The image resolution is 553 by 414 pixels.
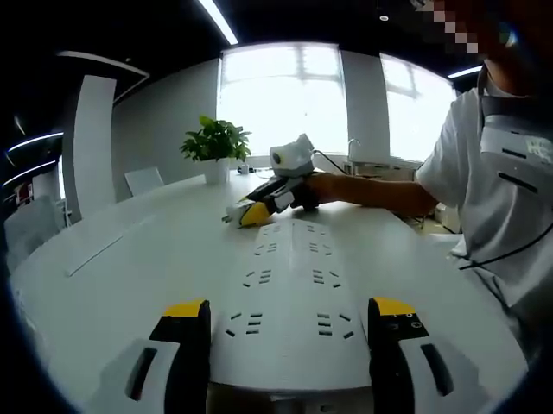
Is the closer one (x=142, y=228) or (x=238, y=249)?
(x=238, y=249)

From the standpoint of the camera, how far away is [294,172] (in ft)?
1.068

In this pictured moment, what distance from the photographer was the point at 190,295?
5.88 inches

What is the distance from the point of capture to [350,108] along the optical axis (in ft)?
6.367

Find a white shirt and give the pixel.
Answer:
(477, 200)

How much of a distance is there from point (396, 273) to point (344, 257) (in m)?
0.067

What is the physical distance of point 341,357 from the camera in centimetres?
6.6

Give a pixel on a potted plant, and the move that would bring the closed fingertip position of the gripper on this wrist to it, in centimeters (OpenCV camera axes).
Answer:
(216, 142), offset (-32.1, -40.6, 65.2)

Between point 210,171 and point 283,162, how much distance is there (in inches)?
25.18

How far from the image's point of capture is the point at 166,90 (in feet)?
6.114

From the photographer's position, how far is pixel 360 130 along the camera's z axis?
202.6cm

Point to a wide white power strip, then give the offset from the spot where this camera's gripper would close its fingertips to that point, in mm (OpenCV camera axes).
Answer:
(289,267), offset (7, -10, 17)

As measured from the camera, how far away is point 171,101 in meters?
1.932

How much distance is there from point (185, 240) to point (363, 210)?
35.8cm

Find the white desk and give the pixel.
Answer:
(112,259)

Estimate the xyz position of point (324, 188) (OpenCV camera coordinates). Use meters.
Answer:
(0.080, -0.058, 0.357)

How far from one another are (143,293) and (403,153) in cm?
282.3

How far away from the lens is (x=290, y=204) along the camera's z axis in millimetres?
342

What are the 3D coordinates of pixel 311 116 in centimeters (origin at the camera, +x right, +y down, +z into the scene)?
(35.1, -131.7, 209.4)

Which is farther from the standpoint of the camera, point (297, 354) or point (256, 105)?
point (256, 105)
